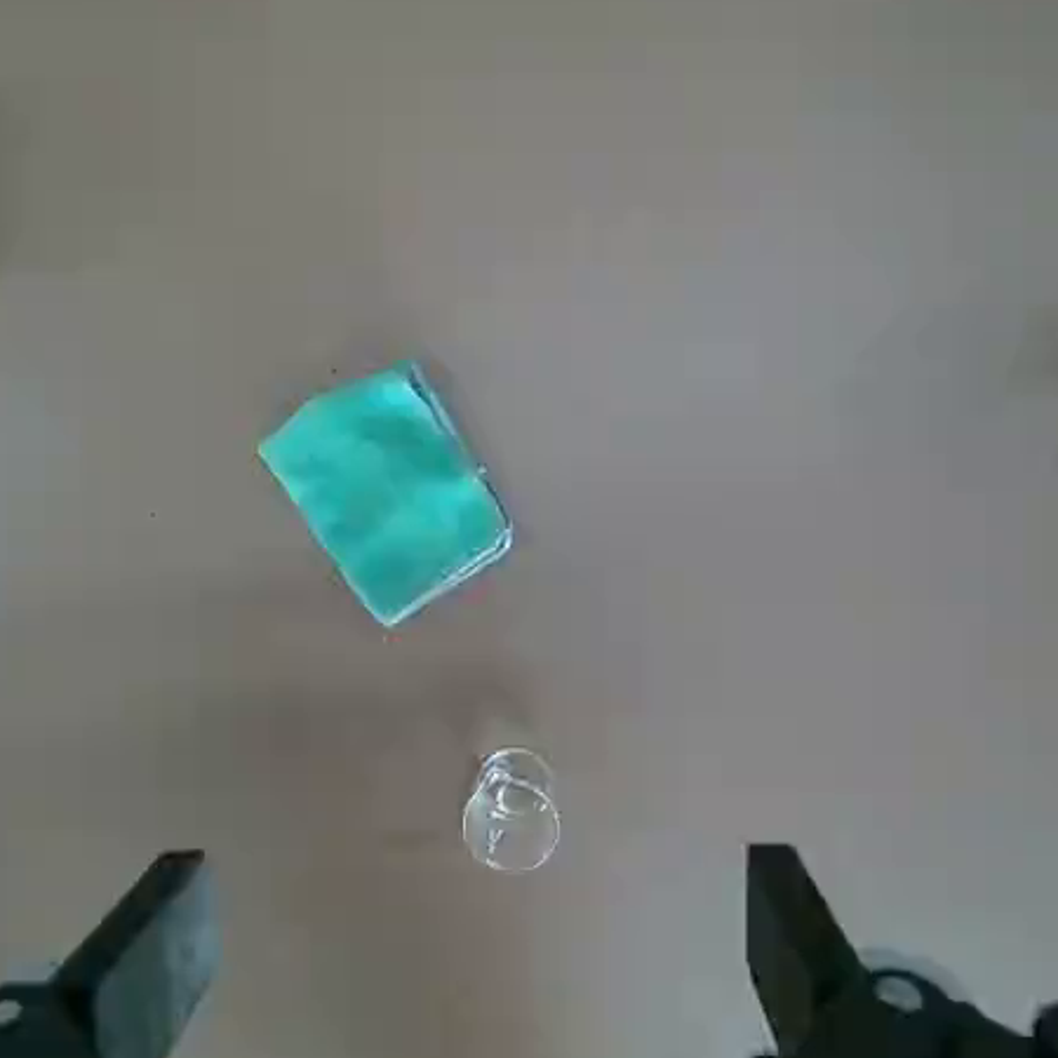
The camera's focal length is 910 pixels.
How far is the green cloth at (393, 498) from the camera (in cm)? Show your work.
True span ≈ 14.9 cm
Endpoints: (327, 392), (450, 587)
Span in the image = sqrt((450 - 327)^2 + (587 - 392)^2) = 231 px
Depth = focal length * true span / span in the image = 910 * 14.9 / 231 = 58.7 cm
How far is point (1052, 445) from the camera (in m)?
0.601
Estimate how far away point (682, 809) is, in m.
0.629
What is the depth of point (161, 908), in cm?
12.6
